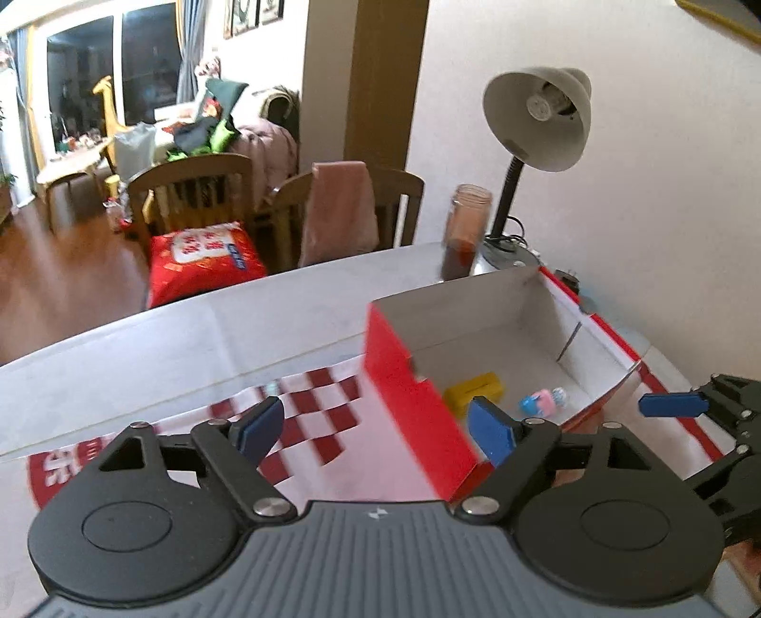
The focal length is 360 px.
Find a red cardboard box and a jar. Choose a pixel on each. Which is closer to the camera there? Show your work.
Red cardboard box: pixel (419, 404), depth ≈ 32.1 cm
Jar: pixel (463, 228), depth ≈ 51.0 cm
Depths: 32.1 < 51.0
Closer: red cardboard box
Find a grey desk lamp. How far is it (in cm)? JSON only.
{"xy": [537, 119], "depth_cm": 36.2}
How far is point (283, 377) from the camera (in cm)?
42.1
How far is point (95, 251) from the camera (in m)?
1.809
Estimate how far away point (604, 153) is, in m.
0.556
